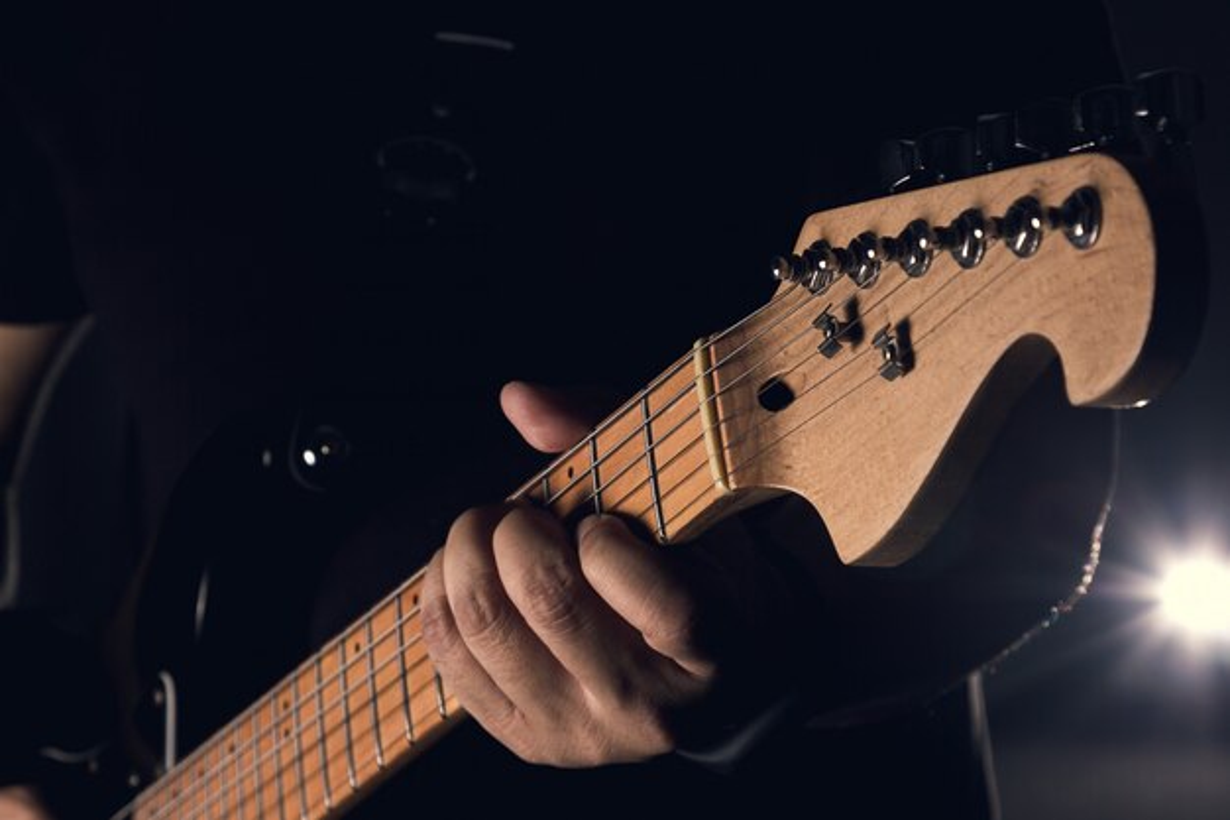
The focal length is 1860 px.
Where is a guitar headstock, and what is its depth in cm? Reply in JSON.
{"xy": [951, 335], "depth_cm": 52.2}
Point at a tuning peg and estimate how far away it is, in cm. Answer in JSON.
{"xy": [1170, 103], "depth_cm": 47.4}
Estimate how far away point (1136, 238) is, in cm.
47.0
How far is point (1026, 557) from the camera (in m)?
0.681
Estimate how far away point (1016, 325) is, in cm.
50.4
